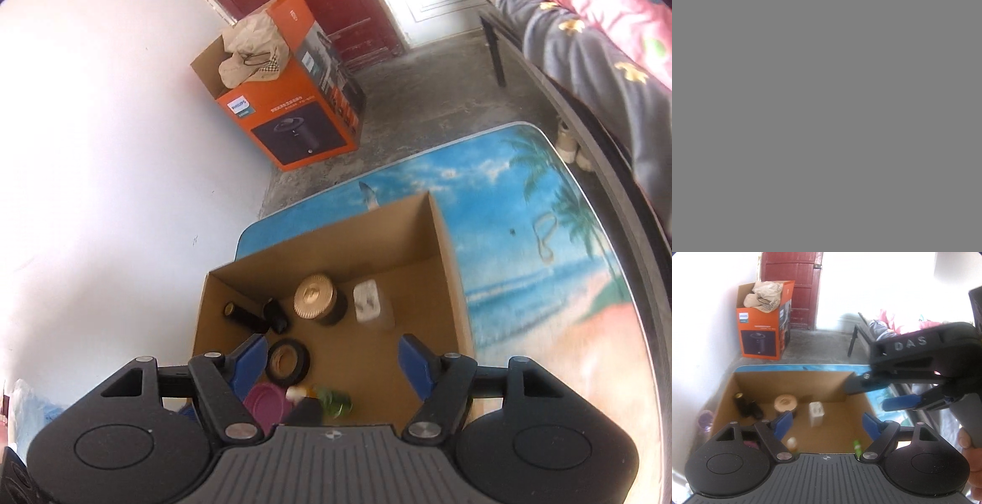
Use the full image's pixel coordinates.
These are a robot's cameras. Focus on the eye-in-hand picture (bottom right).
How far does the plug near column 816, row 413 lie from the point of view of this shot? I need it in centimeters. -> approximately 31.4 centimeters
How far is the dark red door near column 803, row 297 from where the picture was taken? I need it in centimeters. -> approximately 156.4 centimeters
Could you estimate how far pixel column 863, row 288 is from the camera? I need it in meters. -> approximately 1.525 meters
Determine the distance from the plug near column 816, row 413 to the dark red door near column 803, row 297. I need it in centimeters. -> approximately 171.4 centimeters
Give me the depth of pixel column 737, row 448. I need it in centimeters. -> approximately 6.0 centimeters
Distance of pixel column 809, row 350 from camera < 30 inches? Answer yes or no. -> no
